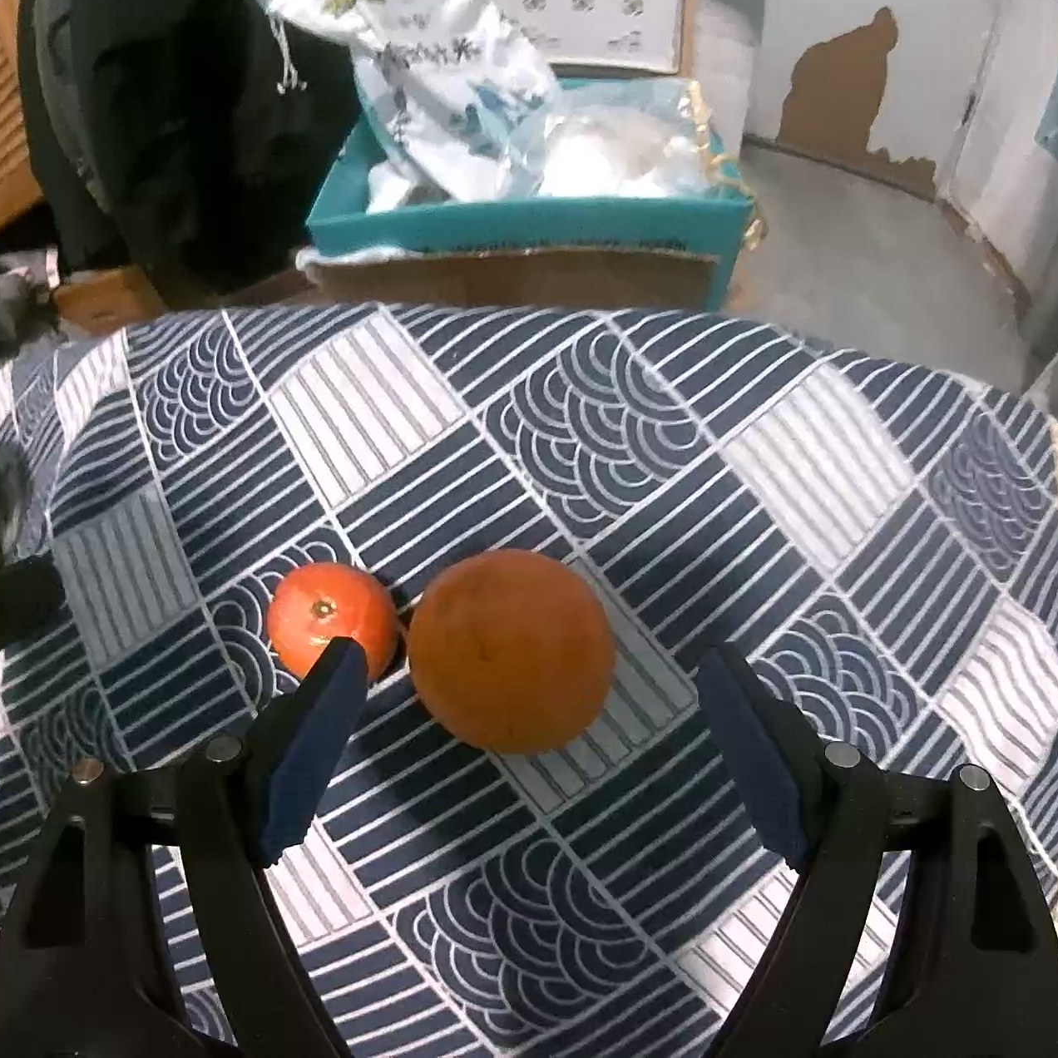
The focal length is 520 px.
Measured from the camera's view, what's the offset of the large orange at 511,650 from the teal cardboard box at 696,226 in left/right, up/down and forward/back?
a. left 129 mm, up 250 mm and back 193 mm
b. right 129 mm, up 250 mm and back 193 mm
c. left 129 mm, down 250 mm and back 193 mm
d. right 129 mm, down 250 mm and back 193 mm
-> c.
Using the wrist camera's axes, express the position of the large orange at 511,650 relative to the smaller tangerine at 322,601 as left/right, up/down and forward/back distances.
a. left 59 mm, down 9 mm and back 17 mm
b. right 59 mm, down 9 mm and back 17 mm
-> b.
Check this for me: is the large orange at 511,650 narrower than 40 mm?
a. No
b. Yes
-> a.
